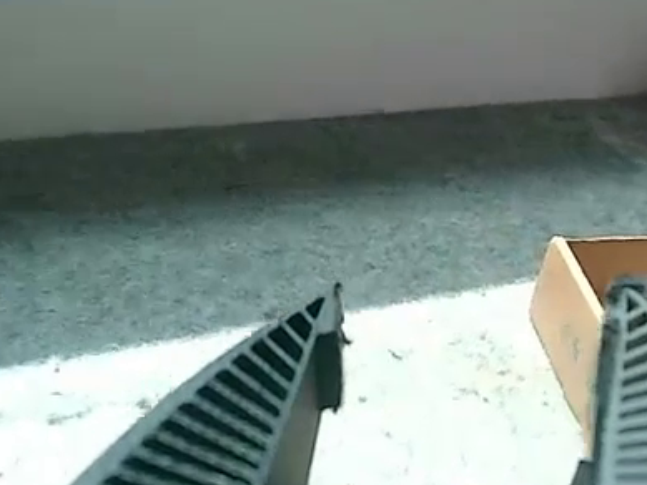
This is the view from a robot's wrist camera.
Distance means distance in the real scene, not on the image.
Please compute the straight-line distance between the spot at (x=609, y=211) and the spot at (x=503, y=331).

The distance is about 0.141 meters.

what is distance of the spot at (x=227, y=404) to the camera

Roughly 0.099 meters.

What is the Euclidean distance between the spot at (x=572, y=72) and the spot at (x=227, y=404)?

That's roughly 0.523 meters.

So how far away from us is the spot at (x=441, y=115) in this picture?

Approximately 0.536 meters.

